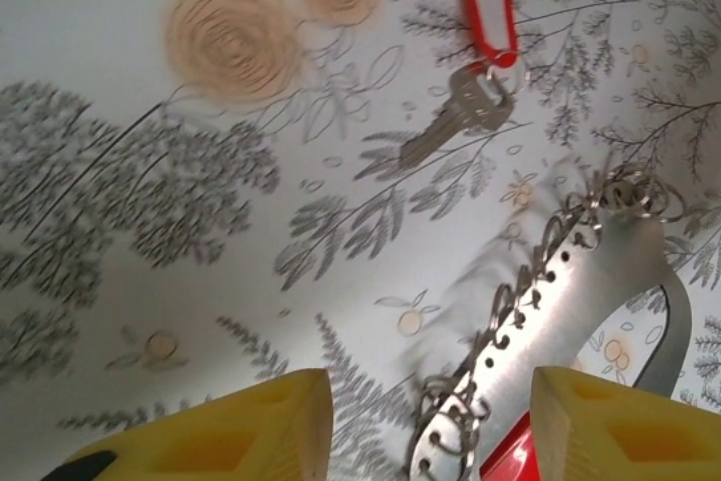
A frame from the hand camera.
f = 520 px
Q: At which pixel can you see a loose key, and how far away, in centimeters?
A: (x=452, y=114), 18.7 cm
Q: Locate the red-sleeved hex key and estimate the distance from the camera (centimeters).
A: no red-sleeved hex key in view
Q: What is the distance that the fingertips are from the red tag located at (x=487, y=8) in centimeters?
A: about 15.2 cm
